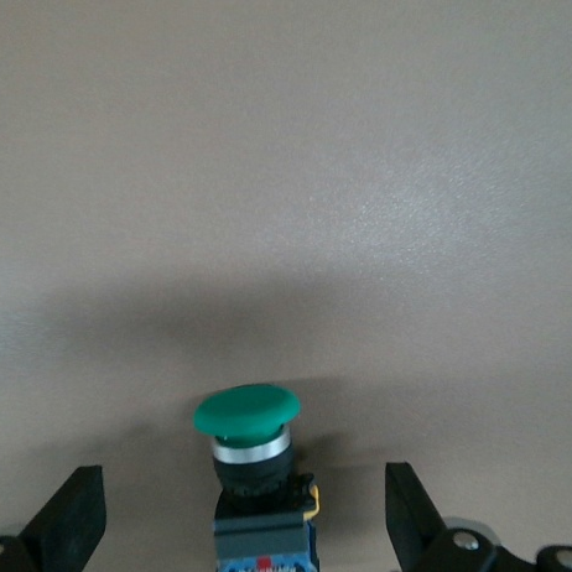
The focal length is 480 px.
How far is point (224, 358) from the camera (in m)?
0.192
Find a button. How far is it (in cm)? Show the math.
Location: (249, 427)
Edges: (195, 426), (299, 405)
Size in pixels = sqrt((299 - 195)^2 + (426 - 405)^2) = 106 px
Actual size ≈ 3.8 cm
Depth = focal length * actual size / size in pixels = 480 * 3.8 / 106 = 17.2 cm
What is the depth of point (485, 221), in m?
0.183
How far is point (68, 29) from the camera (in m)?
0.187
